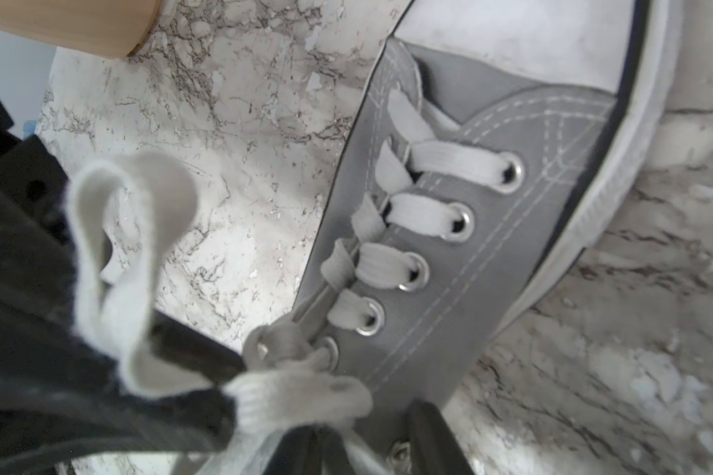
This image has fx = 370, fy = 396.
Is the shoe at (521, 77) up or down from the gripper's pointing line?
Up.
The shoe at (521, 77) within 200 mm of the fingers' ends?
Yes.
